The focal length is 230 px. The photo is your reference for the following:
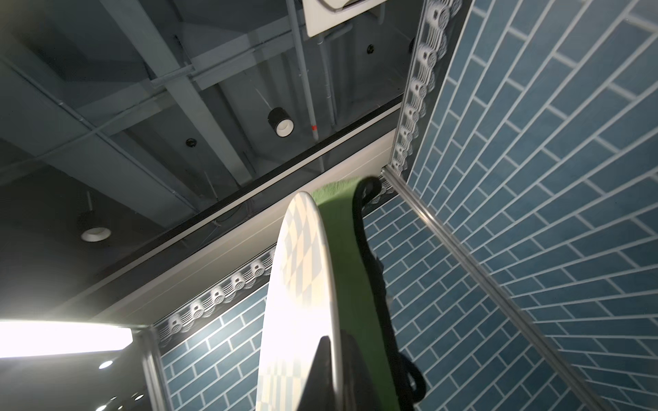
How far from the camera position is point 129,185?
1.77 metres

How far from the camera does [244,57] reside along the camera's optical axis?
1.61 metres

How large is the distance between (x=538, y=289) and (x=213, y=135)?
2.06 meters

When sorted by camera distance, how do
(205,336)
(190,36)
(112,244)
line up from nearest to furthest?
1. (205,336)
2. (190,36)
3. (112,244)

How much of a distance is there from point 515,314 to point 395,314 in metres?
0.36

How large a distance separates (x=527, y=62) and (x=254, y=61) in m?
1.73

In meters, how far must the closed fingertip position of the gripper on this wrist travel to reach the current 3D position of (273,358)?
0.13

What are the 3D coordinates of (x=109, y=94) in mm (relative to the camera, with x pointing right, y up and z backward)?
(-1340, 664, -1385)

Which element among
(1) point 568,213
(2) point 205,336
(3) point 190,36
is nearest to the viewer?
(1) point 568,213

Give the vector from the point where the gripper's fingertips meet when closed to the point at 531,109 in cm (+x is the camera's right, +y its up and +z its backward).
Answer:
(35.4, 22.4, -31.6)

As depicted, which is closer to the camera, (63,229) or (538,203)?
(538,203)

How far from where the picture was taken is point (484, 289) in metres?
0.75

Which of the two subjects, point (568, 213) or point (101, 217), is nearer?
point (568, 213)

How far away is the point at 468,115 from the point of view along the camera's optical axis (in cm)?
51.6

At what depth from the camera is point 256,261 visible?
2.650 feet

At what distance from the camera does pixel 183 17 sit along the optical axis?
5.091ft

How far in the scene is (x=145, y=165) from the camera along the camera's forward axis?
5.920 ft

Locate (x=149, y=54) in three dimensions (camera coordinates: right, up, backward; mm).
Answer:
(-1023, 829, -1292)

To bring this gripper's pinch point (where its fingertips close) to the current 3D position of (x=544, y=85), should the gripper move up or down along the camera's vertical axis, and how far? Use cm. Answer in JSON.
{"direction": "up", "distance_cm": 24.6}

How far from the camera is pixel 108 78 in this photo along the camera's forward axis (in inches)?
56.63

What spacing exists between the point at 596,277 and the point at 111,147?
2337 mm

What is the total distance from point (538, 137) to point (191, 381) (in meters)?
1.04

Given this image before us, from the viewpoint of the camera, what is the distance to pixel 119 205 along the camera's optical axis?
1908 millimetres

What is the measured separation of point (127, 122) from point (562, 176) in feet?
7.05

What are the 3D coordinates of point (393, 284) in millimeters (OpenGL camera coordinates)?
(204, -222, -764)

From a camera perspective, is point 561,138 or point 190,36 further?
point 190,36

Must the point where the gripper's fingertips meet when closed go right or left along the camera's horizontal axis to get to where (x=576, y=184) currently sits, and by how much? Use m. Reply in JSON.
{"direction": "right", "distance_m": 0.436}
